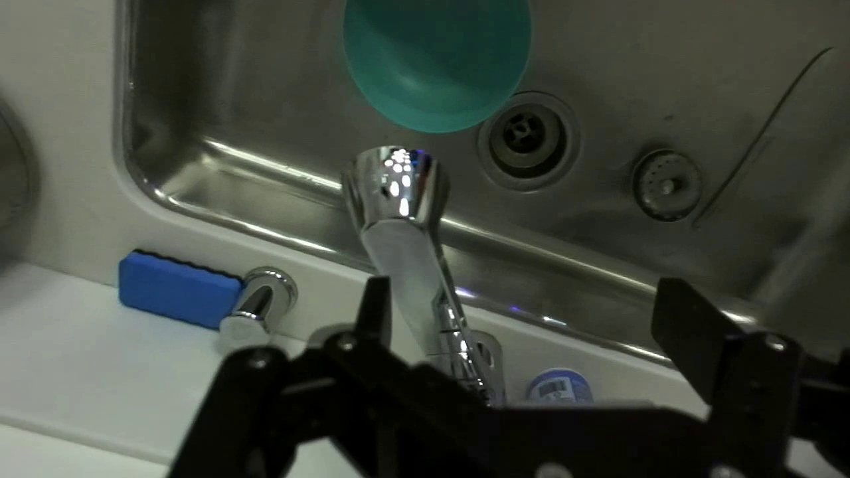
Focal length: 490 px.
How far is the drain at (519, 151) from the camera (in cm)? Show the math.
Real size: about 11.3 cm
Edges: (491, 178), (568, 107)
Size in the image = sqrt((568 - 491)^2 + (178 - 107)^2) = 105 px
Depth = focal length * real size / size in the image = 490 * 11.3 / 105 = 52.7 cm
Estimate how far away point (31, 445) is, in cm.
35.8
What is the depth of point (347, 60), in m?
0.45
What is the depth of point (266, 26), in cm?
50.3
